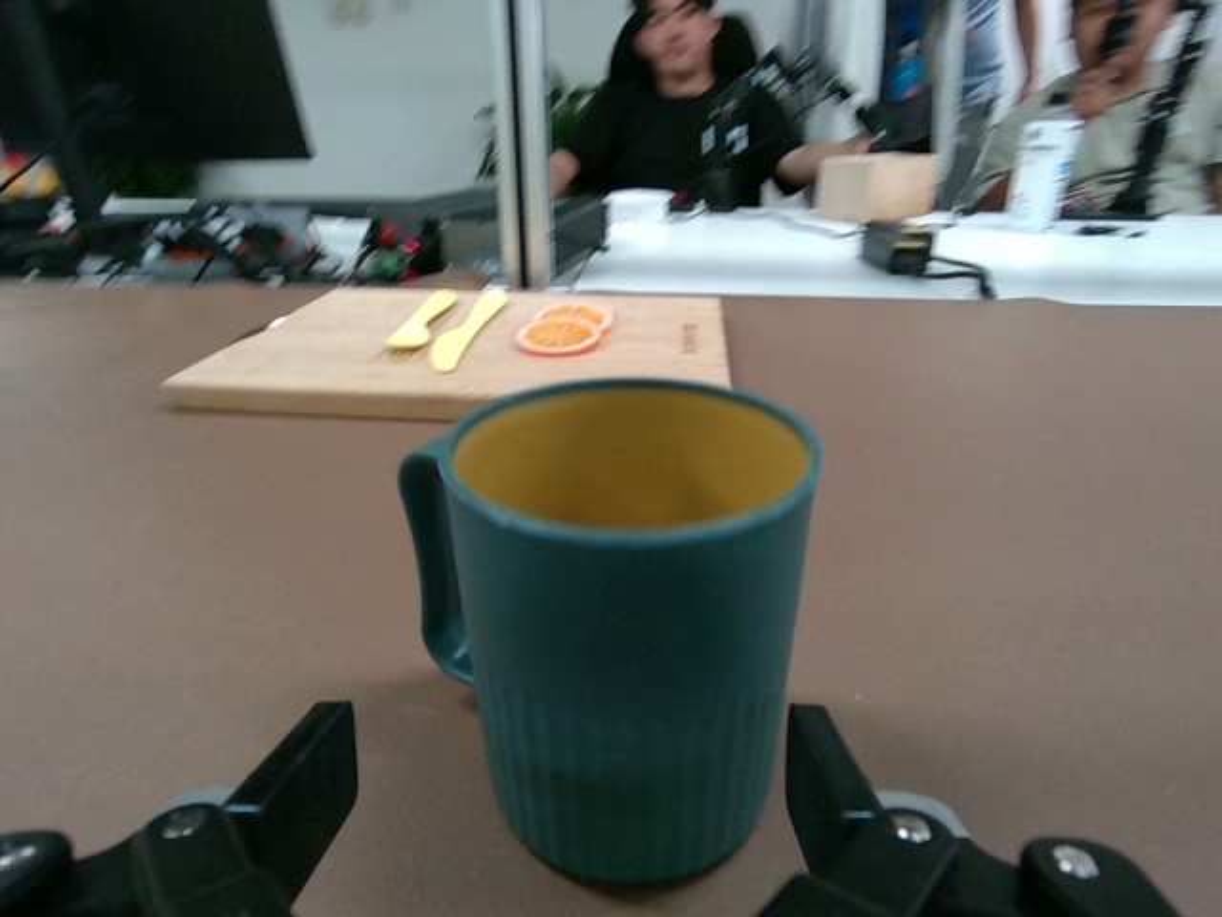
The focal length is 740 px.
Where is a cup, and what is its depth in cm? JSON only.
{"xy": [617, 749], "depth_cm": 14.6}
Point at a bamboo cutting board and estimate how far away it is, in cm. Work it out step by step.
Location: (325, 362)
Edge pixels: (225, 348), (727, 363)
Size in the image = √((727 - 225)² + (363 - 348)²) = 502 px
Actual size ≈ 32.7 cm
Depth = focal length × actual size / size in the image = 740 × 32.7 / 502 = 48.2 cm
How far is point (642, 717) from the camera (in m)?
0.142
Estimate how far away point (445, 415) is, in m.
0.414
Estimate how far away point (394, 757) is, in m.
0.202
